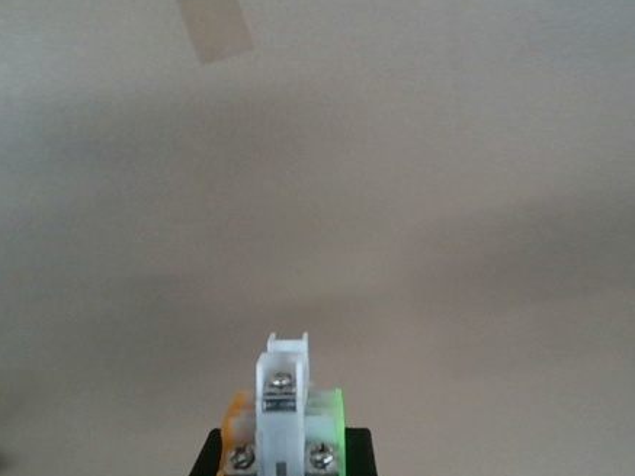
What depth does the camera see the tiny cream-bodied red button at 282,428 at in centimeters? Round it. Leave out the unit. 13
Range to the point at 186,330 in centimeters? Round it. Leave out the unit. 28
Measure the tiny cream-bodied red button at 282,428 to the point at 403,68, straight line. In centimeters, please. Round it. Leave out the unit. 16
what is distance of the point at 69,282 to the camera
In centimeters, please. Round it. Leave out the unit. 27
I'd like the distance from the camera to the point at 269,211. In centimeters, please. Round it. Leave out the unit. 25
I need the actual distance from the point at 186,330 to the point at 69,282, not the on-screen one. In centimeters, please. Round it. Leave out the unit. 6
